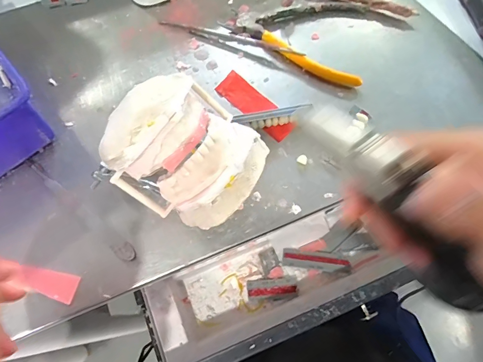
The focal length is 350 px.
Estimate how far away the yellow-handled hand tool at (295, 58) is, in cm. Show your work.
Opposite edges: (225, 23), (352, 87)
Real span parallel to the image plane: about 14.0 cm
Apparent span = sqrt((352 - 225)^2 + (87 - 23)^2) = 142 px
Depth = focal length * real span / apparent span = 350 * 14.0 / 142 = 34.5 cm
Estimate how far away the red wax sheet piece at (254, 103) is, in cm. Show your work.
Opposite edges: (223, 79), (289, 134)
Real span parallel to the image plane: about 7.9 cm
Apparent span = sqrt((289 - 223)^2 + (134 - 79)^2) = 86 px
Depth = focal length * real span / apparent span = 350 * 7.9 / 86 = 32.2 cm
